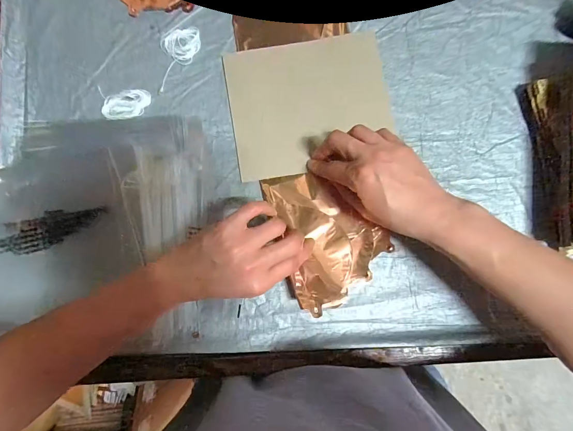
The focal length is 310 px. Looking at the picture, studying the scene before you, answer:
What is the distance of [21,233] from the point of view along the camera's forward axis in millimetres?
349

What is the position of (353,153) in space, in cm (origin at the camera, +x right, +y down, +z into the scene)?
(6.7, -6.2, 30.6)

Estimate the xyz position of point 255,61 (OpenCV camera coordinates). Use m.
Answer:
(-0.040, -0.197, 0.392)

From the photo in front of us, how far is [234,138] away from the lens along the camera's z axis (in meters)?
0.377

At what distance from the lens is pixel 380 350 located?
0.334 m

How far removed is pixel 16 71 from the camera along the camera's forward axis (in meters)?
0.391

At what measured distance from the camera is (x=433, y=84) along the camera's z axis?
14.87 inches

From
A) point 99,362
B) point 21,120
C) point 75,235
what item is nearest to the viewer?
point 99,362

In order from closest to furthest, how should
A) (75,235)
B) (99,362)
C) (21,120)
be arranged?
1. (99,362)
2. (75,235)
3. (21,120)

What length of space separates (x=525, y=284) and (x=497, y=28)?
1.061 ft

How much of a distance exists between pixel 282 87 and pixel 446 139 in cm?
21.3

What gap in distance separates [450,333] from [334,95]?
12.26 inches

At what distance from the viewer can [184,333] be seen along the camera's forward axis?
34.6 cm

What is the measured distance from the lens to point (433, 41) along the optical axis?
387 mm

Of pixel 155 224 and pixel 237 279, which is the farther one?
pixel 155 224

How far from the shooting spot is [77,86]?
392 millimetres

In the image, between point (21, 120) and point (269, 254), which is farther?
point (21, 120)

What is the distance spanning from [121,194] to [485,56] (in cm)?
46.7

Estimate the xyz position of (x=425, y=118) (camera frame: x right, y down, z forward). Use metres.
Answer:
(0.170, -0.118, 0.374)

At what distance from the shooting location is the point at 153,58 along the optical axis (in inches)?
15.37

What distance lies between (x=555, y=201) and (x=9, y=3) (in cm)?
70.8

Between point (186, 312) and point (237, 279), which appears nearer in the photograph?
point (237, 279)

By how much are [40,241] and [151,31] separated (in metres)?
0.290
